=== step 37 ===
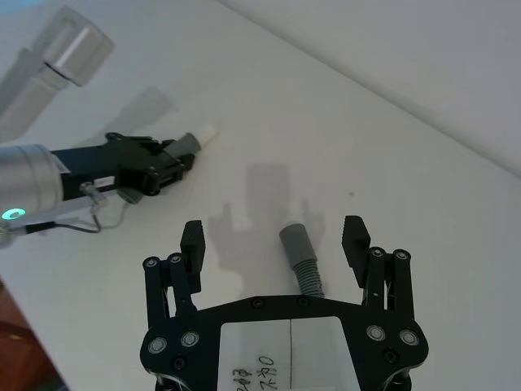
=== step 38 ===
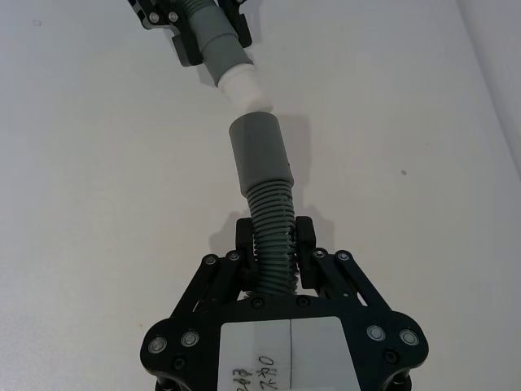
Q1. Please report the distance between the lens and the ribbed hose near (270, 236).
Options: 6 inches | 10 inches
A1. 6 inches

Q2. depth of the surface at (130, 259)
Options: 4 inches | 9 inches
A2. 9 inches

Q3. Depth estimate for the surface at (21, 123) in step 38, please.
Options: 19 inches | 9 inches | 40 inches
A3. 9 inches

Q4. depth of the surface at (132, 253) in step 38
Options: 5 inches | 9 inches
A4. 9 inches

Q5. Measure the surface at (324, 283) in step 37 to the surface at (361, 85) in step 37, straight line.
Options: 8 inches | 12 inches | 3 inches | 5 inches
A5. 12 inches

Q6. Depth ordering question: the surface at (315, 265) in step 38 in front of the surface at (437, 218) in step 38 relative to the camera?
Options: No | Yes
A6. Yes

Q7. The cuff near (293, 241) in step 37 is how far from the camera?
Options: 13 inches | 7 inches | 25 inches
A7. 13 inches

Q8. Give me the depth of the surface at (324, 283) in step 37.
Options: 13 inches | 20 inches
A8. 13 inches

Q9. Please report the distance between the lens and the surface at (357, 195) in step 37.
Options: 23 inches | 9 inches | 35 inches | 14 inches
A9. 14 inches

